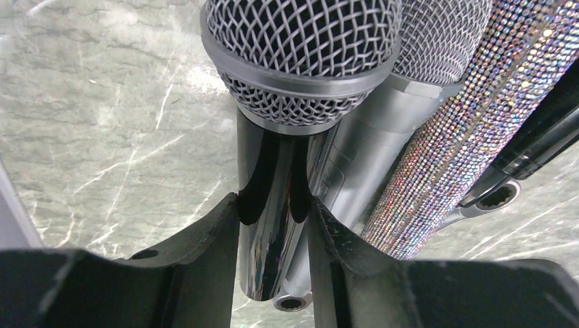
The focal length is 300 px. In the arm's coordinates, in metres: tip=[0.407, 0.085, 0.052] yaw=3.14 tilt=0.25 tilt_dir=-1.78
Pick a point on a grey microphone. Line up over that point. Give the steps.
Grey microphone: pixel (443, 23)
Spot straight below the gripper: (276, 200)
Gap right in the image: about 0.061 m
Gap up in the image: about 0.082 m
Image right, in the arm's axes = (cos(yaw), sin(yaw)) = (cos(3.14), sin(3.14)) = (-1.000, 0.002)
Image up, in the arm's axes = (-sin(yaw), cos(yaw)) = (-0.002, -1.000)
Move = gap right * image right + gap up * image up = 0.061 * (-1.000, 0.002) + 0.082 * (-0.002, -1.000) = (-0.061, -0.082) m
Target = tip + move = (0.407, 0.085) + (-0.061, -0.082) = (0.346, 0.003) m
Distance to move = sqrt((-0.061)^2 + (-0.082)^2) = 0.102 m
Lined up before moving (within 0.02 m)? 0.102 >= 0.02, so no
